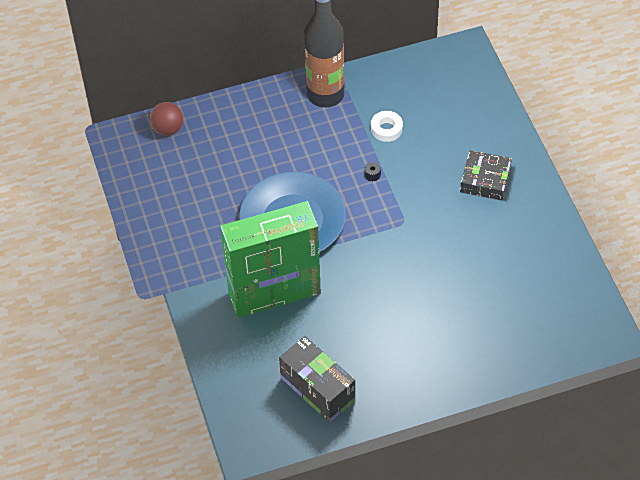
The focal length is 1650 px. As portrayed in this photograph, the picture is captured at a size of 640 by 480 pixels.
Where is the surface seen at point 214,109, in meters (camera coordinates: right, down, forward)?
(-0.212, -0.262, 3.325)

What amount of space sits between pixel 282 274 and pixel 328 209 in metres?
0.24

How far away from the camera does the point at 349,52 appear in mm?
3784

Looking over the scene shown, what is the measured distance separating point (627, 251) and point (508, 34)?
74.5 cm

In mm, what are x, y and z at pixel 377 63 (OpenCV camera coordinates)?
(118, -361, 3384)

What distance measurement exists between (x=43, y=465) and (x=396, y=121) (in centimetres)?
117.2

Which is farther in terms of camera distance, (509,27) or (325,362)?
(509,27)

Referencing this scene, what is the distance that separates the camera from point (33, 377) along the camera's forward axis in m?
3.87

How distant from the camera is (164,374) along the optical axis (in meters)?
3.87

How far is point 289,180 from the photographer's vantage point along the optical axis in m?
3.20

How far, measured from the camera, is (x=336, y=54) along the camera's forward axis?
10.496ft

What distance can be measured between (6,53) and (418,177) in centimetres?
163.6

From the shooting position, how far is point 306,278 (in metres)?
3.02

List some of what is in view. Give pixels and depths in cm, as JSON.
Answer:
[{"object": "box", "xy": [317, 379], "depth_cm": 288.3}, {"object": "ball", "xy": [166, 118], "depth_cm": 323.8}]

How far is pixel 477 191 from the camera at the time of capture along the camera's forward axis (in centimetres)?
317.9

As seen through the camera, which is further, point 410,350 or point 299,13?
point 299,13

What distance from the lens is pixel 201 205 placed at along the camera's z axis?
319.2 centimetres

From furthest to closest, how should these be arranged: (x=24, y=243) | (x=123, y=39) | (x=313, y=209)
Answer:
(x=24, y=243) > (x=123, y=39) > (x=313, y=209)
